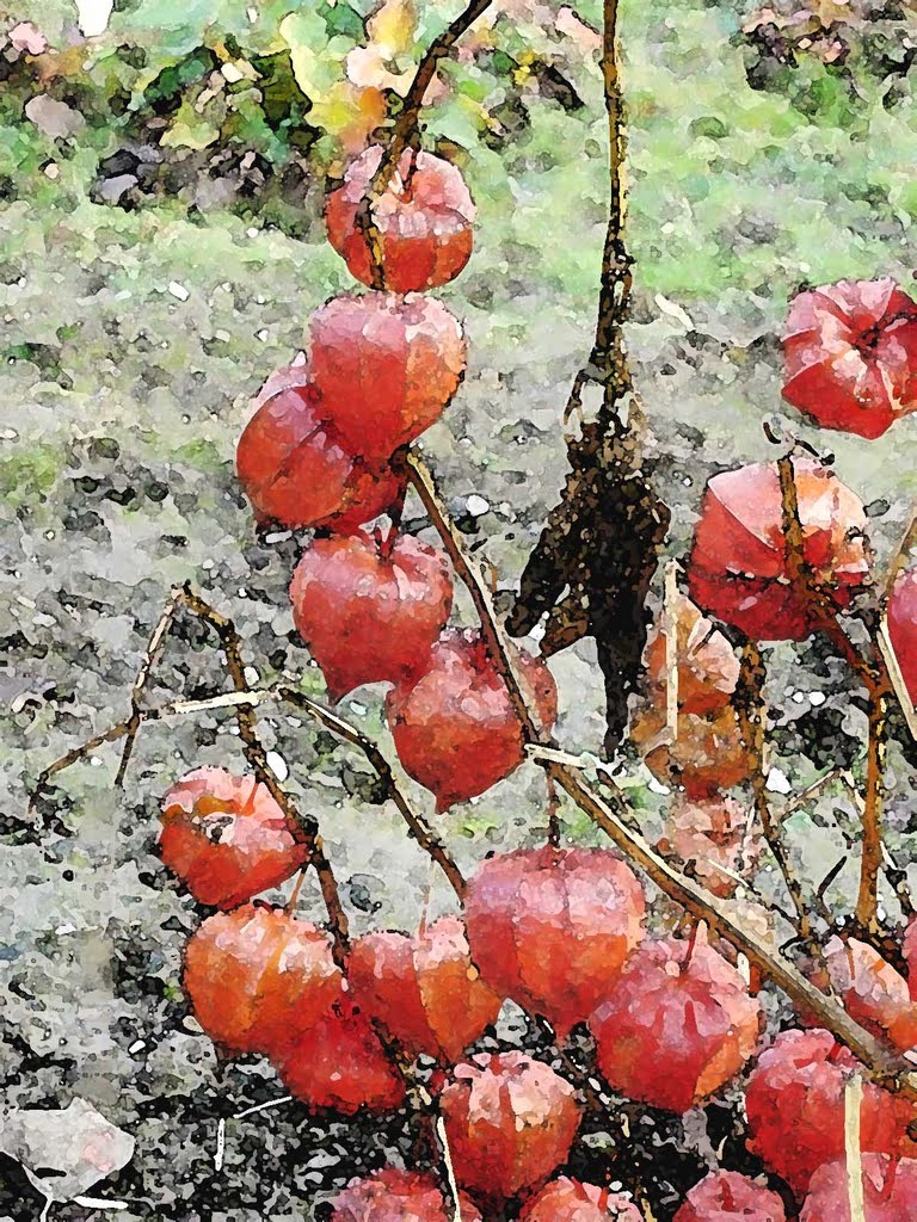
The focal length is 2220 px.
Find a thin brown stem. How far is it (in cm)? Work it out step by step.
Pixel: (315, 714)
Opposite edges: (143, 710), (448, 850)
Span in pixels = sqrt((448 - 143)^2 + (850 - 710)^2) = 336 px
True span ≈ 9.6 cm
Distance from the camera = focal length * true span / span in pixels = 2220 * 9.6 / 336 = 63.4 cm
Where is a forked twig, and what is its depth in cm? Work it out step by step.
Pixel: (873, 693)
Opposite edges: (788, 455), (877, 934)
Span in pixels = sqrt((877 - 788)^2 + (934 - 455)^2) = 487 px
True span ≈ 13.2 cm
Distance from the camera = focal length * true span / span in pixels = 2220 * 13.2 / 487 = 60.2 cm
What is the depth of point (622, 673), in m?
0.627
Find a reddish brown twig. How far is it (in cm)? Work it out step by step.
Pixel: (759, 777)
Opposite edges: (743, 646), (806, 946)
Span in pixels = sqrt((806 - 743)^2 + (946 - 646)^2) = 307 px
True span ≈ 9.1 cm
Distance from the camera = focal length * true span / span in pixels = 2220 * 9.1 / 307 = 65.8 cm
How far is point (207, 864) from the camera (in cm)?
69.8
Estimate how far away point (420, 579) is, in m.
0.600
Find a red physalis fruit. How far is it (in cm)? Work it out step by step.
Pixel: (553, 927)
Opposite edges: (490, 983), (628, 866)
Span in pixels = sqrt((628 - 490)^2 + (983 - 866)^2) = 181 px
True span ≈ 4.8 cm
Distance from the camera = focal length * true span / span in pixels = 2220 * 4.8 / 181 = 58.9 cm
